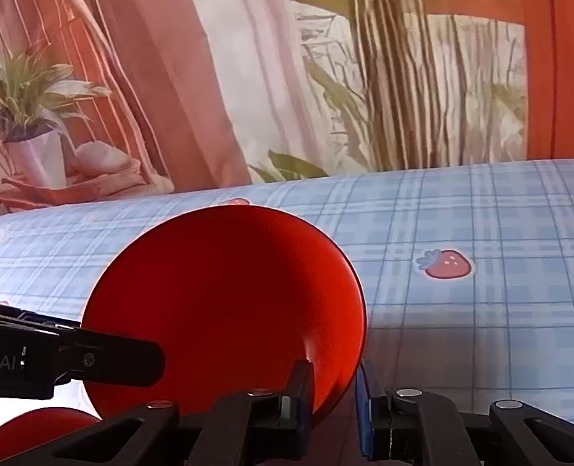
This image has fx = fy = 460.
The distance from the camera to pixel (26,227) is 47.5cm.
The distance from the camera to pixel (125,146) comes out to 54.4cm.
Pixel (210,209) lies at roughly 19.2cm from the camera.
Pixel (242,40) appears at a camera distance of 40.8cm.
Comparing pixel (132,220) with pixel (48,60), the object at greater depth is pixel (48,60).
Pixel (161,276) has a depth from the camera of 19.5cm.
